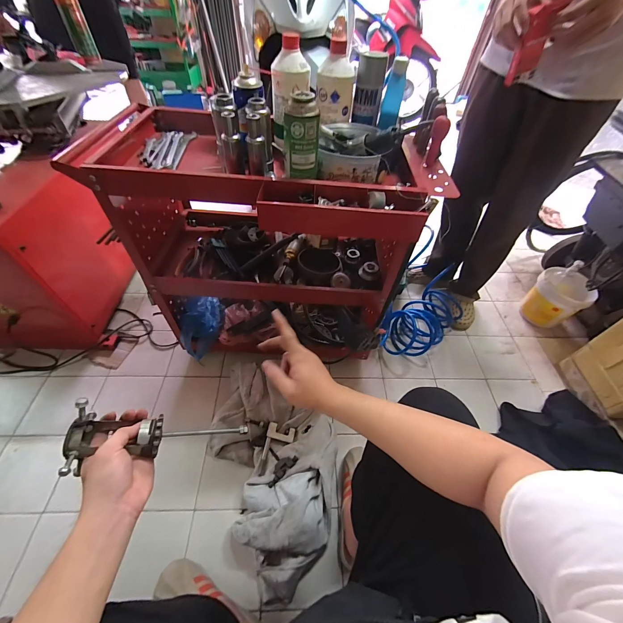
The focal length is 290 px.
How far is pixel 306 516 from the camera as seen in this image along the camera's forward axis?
72.2cm

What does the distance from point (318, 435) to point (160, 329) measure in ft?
2.581

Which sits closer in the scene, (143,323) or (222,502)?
(222,502)

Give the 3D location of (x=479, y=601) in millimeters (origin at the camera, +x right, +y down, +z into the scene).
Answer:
(194, 333, 332)

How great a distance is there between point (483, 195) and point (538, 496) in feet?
3.395

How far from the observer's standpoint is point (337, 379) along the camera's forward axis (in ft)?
3.549

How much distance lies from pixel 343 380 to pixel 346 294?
1.052 feet

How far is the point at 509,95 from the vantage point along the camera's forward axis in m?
0.789

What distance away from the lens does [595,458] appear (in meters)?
0.842

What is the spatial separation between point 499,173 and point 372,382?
2.672ft

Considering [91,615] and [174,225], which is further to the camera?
[174,225]

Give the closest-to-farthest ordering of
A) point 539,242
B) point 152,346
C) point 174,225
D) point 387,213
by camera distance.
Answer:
point 387,213 < point 174,225 < point 152,346 < point 539,242

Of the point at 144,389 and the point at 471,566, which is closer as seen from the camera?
the point at 471,566

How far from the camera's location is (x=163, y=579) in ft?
2.170

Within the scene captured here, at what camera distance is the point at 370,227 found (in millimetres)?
580

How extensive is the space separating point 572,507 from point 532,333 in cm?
135.7

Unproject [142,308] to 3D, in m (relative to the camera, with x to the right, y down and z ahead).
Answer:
(-0.731, -0.013, 1.247)

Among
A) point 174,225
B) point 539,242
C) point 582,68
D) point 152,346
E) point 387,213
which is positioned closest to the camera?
point 387,213

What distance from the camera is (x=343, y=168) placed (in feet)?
1.932

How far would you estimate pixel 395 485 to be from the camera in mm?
438

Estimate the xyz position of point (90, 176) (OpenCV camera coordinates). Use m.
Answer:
(-0.429, -0.262, 0.559)

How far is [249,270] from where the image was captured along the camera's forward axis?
852mm

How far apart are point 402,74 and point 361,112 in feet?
0.364
